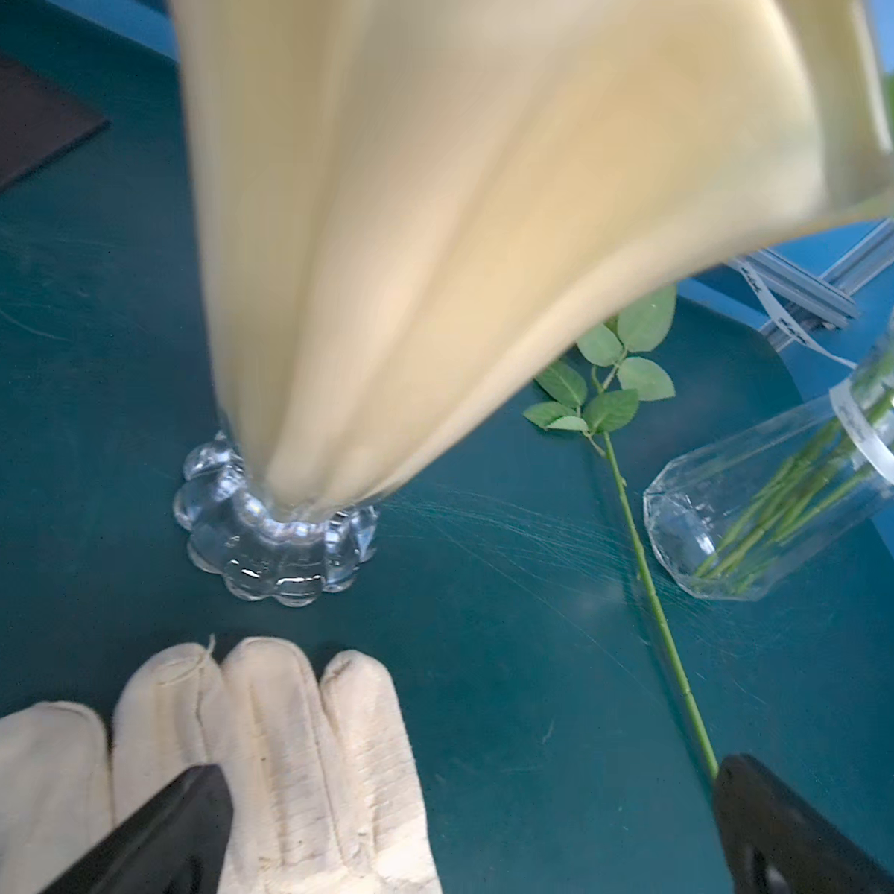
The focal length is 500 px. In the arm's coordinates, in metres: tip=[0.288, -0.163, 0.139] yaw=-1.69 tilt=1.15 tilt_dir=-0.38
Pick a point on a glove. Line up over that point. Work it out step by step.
Glove: at (307, 743)
Spot straight below the gripper: (315, 804)
Error right in the picture ~ -0.007 m
Error up in the picture ~ 0.017 m
Picture right, in the arm's axes = (cos(yaw), sin(yaw)) = (cos(-1.69), sin(-1.69)) = (-0.119, -0.993)
Picture up, in the arm's axes = (-sin(yaw), cos(yaw)) = (0.993, -0.119)
Move = error right * picture right + error up * picture up = -0.007 * (-0.119, -0.993) + 0.017 * (0.993, -0.119) = (0.018, 0.005) m
New position = tip + move = (0.288, -0.163) + (0.018, 0.005) = (0.306, -0.158) m
Distance to move = sqrt(0.018**2 + 0.005**2) = 0.019 m
Lined up before moving (within 0.02 m)? 0.019 < 0.02, so yes
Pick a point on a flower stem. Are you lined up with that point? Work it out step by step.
Flower stem: at (640, 550)
Spot straight below the gripper: (315, 804)
Error right in the picture ~ 0.196 m
Error up in the picture ~ 0.143 m
Picture right, in the arm's axes = (cos(yaw), sin(yaw)) = (cos(-1.69), sin(-1.69)) = (-0.119, -0.993)
Picture up, in the arm's axes = (-sin(yaw), cos(yaw)) = (0.993, -0.119)
Move = error right * picture right + error up * picture up = 0.196 * (-0.119, -0.993) + 0.143 * (0.993, -0.119) = (0.119, -0.212) m
New position = tip + move = (0.288, -0.163) + (0.119, -0.212) = (0.407, -0.375) m
Distance to move = sqrt(0.119**2 + (-0.212)**2) = 0.243 m
Lined up (within 0.02 m)? 0.243 >= 0.02, so no
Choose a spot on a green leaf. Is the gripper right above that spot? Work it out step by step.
Green leaf: at (644, 377)
Spot straight below the gripper: (315, 804)
Error right in the picture ~ 0.208 m
Error up in the picture ~ 0.280 m
Picture right, in the arm's axes = (cos(yaw), sin(yaw)) = (cos(-1.69), sin(-1.69)) = (-0.119, -0.993)
Picture up, in the arm's axes = (-sin(yaw), cos(yaw)) = (0.993, -0.119)
Move = error right * picture right + error up * picture up = 0.208 * (-0.119, -0.993) + 0.280 * (0.993, -0.119) = (0.253, -0.240) m
New position = tip + move = (0.288, -0.163) + (0.253, -0.240) = (0.541, -0.403) m
Distance to move = sqrt(0.253**2 + (-0.240)**2) = 0.349 m
Lined up (within 0.02 m)? 0.349 >= 0.02, so no
